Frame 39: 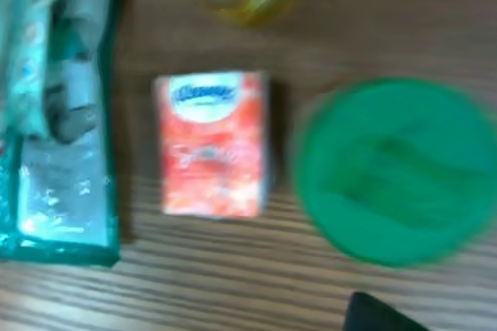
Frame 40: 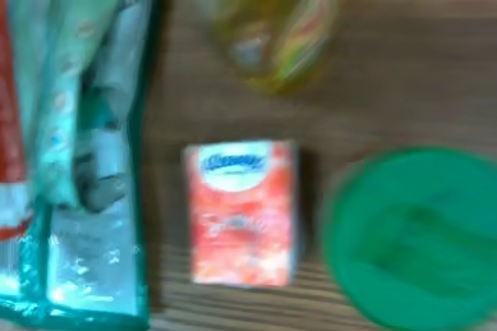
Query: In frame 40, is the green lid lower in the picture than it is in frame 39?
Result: Yes.
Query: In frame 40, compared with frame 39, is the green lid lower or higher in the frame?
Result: Lower.
